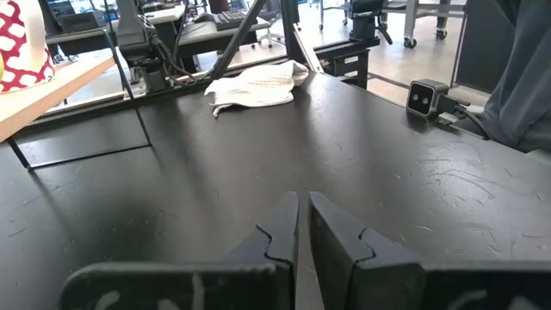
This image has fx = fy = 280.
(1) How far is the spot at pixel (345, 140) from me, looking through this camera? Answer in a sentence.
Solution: The spot at pixel (345, 140) appears at a camera distance of 15.6 in.
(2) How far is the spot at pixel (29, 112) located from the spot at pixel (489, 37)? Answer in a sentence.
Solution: The distance of the spot at pixel (29, 112) from the spot at pixel (489, 37) is about 101.8 in.
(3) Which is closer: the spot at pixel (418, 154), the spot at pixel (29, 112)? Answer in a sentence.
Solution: Of the spot at pixel (418, 154) and the spot at pixel (29, 112), the one in front from the camera's view is the spot at pixel (29, 112).
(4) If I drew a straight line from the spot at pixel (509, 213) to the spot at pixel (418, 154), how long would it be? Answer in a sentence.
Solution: As the crow flies, the spot at pixel (509, 213) to the spot at pixel (418, 154) is 4.5 in.
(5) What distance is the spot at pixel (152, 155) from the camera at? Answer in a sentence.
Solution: The depth of the spot at pixel (152, 155) is 17.4 in.
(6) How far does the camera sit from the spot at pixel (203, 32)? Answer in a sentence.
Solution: The camera sees the spot at pixel (203, 32) at a depth of 43.4 in.
